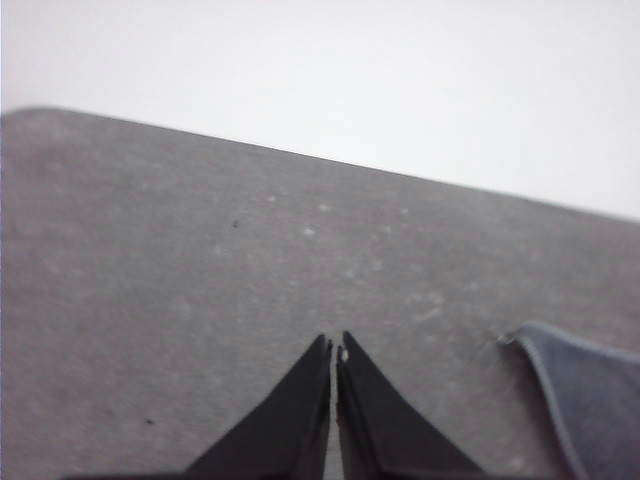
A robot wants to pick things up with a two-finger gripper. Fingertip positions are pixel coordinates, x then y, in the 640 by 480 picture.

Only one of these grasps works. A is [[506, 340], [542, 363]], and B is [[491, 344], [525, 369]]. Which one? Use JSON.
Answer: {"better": "A", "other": "finger_hits_object"}

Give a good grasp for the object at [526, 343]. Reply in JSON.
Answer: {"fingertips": [[514, 362], [545, 369]]}

